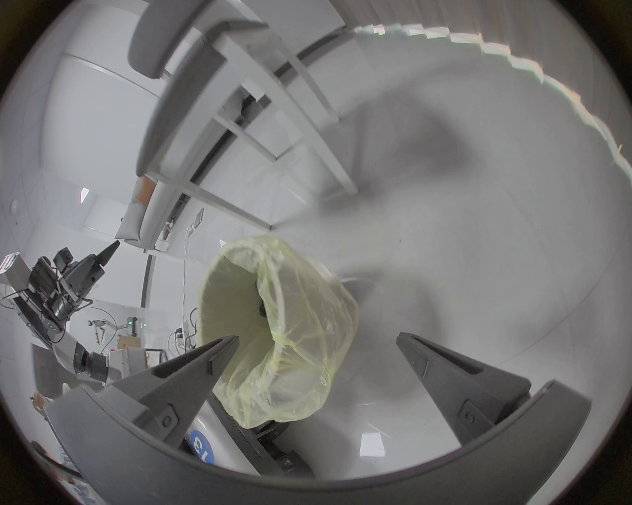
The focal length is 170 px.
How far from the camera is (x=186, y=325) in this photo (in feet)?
2.813

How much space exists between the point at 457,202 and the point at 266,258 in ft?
1.259

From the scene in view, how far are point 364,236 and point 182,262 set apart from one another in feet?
4.757

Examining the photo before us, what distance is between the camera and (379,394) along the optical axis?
0.275m

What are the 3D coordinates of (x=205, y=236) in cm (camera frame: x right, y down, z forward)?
(-69.9, -10.9, 97.5)

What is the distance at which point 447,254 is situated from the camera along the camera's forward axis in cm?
28.2

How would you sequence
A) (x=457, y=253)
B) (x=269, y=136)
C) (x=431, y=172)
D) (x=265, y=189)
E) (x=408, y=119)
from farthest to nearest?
(x=269, y=136), (x=265, y=189), (x=408, y=119), (x=431, y=172), (x=457, y=253)

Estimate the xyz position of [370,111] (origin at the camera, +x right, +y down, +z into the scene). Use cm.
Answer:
(19.5, -50.4, 48.3)

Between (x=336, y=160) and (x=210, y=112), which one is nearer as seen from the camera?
(x=210, y=112)

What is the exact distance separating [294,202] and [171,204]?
76.01 inches

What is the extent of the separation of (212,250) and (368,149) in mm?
877

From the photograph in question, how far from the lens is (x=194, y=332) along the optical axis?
0.794 meters

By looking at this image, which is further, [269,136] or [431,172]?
[269,136]

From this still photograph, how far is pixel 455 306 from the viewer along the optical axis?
0.251 meters

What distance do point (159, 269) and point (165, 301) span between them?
91.1cm

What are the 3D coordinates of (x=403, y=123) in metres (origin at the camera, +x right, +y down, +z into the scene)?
(0.264, -0.388, 0.399)

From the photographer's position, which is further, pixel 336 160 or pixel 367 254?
pixel 367 254

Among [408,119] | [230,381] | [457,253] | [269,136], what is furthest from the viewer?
[269,136]

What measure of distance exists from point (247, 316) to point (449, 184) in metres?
0.523

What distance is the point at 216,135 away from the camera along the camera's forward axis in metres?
1.169

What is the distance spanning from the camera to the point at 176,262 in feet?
4.309

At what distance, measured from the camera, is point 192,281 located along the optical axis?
3.073 feet

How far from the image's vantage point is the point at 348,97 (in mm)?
576
